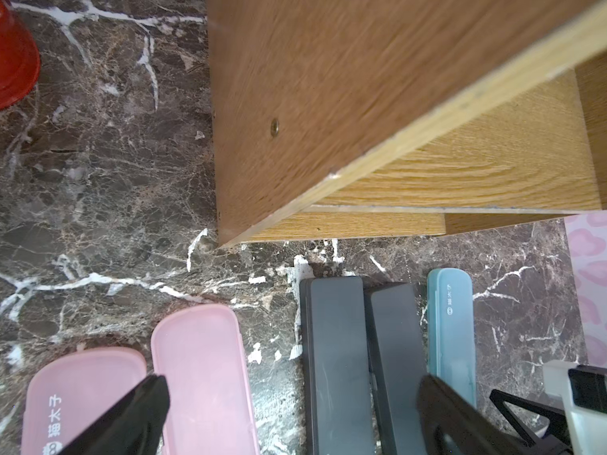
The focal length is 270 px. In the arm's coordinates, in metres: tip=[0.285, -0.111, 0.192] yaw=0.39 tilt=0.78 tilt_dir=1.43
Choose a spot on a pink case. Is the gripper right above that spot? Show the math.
Pink case: pixel (198, 351)
Going straight down, the gripper lands at: (211, 330)
Gap right in the image ≈ -0.011 m
Gap up in the image ≈ -0.015 m
Image right, in the arm's axes = (cos(yaw), sin(yaw)) = (cos(0.39), sin(0.39)) = (0.925, 0.380)
Image up, in the arm's axes = (-sin(yaw), cos(yaw)) = (-0.380, 0.925)
Move = gap right * image right + gap up * image up = -0.011 * (0.925, 0.380) + (-0.015) * (-0.380, 0.925) = (-0.004, -0.018) m
Goal = tip + move = (0.285, -0.111) + (-0.004, -0.018) = (0.281, -0.129) m
Distance to move = sqrt((-0.004)^2 + (-0.018)^2) = 0.018 m
Lined up (within 0.02 m)? 0.018 < 0.02, so yes
